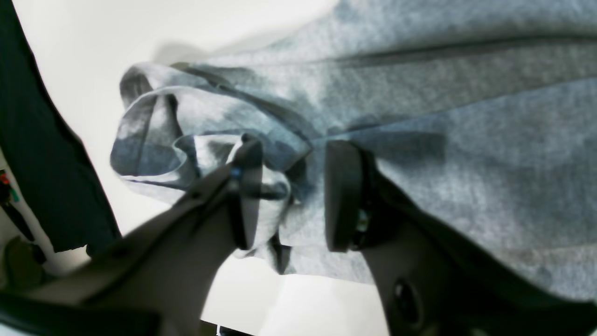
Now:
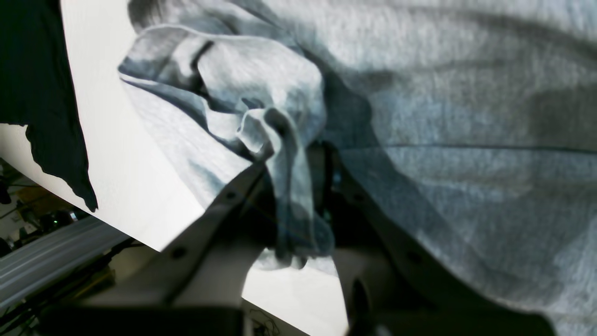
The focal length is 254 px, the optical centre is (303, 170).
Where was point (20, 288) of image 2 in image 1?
out of view
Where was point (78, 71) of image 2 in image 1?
[109, 195]
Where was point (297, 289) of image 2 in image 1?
[273, 306]
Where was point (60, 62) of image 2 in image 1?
[98, 192]
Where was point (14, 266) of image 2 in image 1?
out of view
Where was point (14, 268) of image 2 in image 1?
out of view
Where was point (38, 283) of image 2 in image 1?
out of view
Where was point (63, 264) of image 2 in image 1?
out of view
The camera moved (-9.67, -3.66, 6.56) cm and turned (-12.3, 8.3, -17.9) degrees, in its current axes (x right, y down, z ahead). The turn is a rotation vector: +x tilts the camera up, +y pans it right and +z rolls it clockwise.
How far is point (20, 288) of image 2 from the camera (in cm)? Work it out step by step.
Match in image 1: out of view, so can't triangulate
Depth ≈ 41.1 cm
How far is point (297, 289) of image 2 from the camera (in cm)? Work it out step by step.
Match in image 1: (273, 306)
Lens distortion: small
Corrected for the turn = (273, 306) rotated by (12.3, -8.3, 17.9) degrees = (208, 226)
Parallax in x = 208 - 297 = -89 px
Pixels from centre = 208 - 303 = -95 px
Depth = (focal length · move right - pixels from centre · move ahead) / parallax = (254 · (-9.67) - (-95) · 6.56) / (-89) = (-2456.18 - (-623.2)) / (-89) = -1832.98 / (-89) = 20.6 cm
